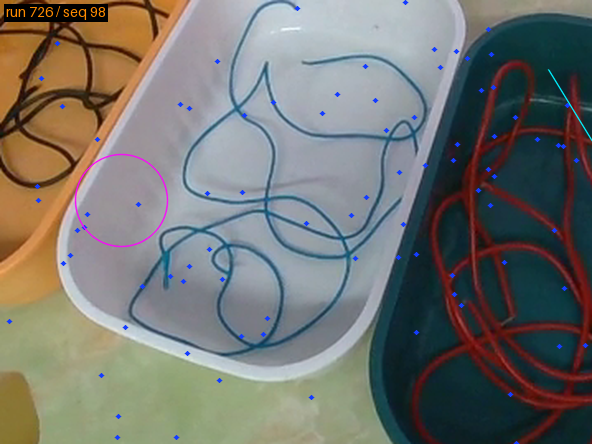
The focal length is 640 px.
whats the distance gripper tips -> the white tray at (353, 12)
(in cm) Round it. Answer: 35
